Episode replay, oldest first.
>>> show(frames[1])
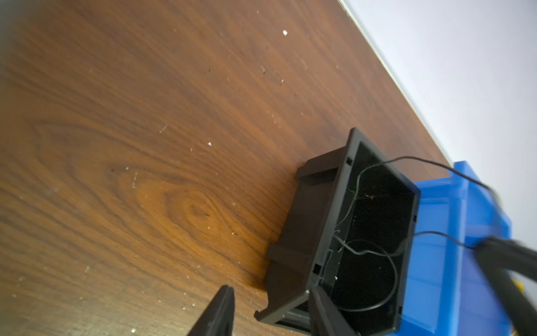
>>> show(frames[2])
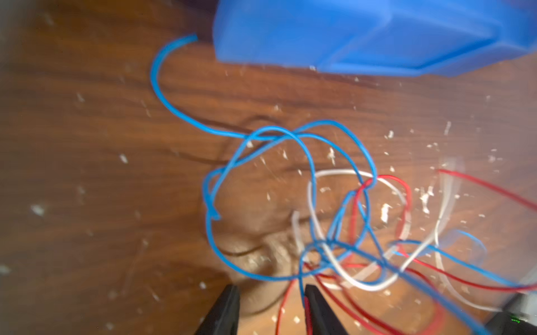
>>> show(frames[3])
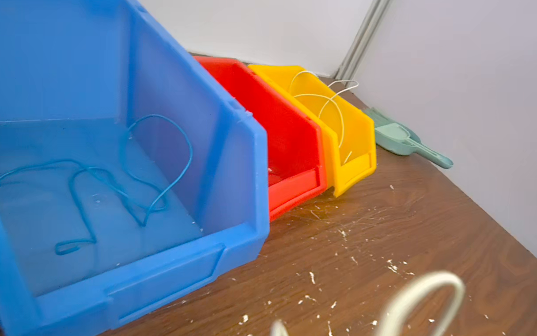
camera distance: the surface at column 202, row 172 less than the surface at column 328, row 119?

Yes

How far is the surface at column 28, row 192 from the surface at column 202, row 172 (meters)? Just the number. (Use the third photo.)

0.131

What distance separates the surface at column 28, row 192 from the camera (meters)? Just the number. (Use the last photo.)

0.240

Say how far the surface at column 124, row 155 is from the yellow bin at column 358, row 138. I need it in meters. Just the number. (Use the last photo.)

0.305

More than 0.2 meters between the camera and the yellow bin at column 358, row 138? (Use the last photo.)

Yes

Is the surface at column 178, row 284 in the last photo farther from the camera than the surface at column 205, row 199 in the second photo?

Yes

